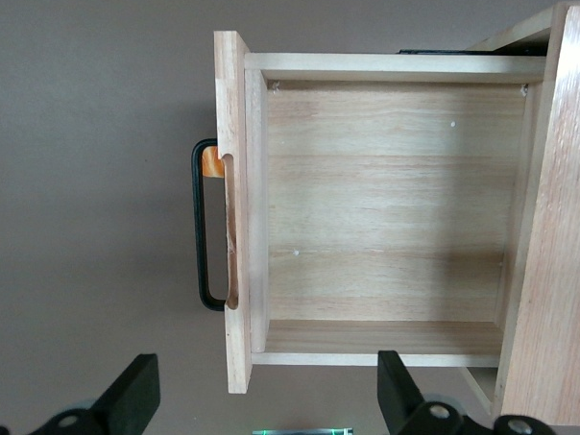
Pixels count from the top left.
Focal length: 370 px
Need depth of the drawer at 387,206 from the camera. [millimeters] Digits only. -> 396
How far is the handle at 203,227 from me, looking through this camera? [millimeters] Digits only. -> 354
Which of the cabinet at 560,227 and pixel 184,198 is at the greater distance from the camera? -> pixel 184,198
